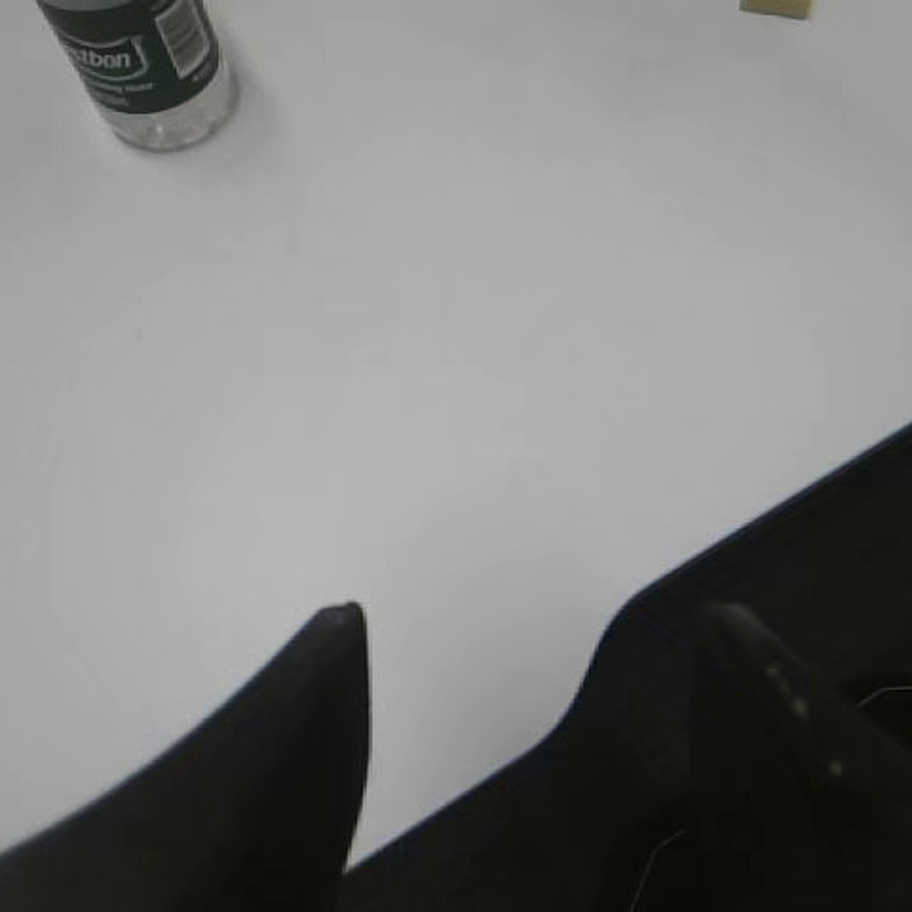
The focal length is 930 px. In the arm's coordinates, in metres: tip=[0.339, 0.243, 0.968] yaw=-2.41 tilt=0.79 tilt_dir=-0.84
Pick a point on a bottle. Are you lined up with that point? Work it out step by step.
Bottle: at (151, 65)
Spot straight below the gripper: (508, 828)
Offset right in the picture ≈ -0.143 m
Offset up in the picture ≈ 0.259 m
Picture right, in the arm's axes = (cos(yaw), sin(yaw)) = (cos(-2.41), sin(-2.41)) = (-0.744, -0.668)
Picture up, in the arm's axes = (-sin(yaw), cos(yaw)) = (0.668, -0.744)
Move = offset right × picture right + offset up × picture up = -0.143 × (-0.744, -0.668) + 0.259 × (0.668, -0.744) = (0.279, -0.097) m
New position = tip + move = (0.339, 0.243) + (0.279, -0.097) = (0.618, 0.146) m
Distance to move = √(0.279² + (-0.097)²) = 0.295 m
Lined up (within 0.02 m)? 0.295 ≥ 0.02, so no
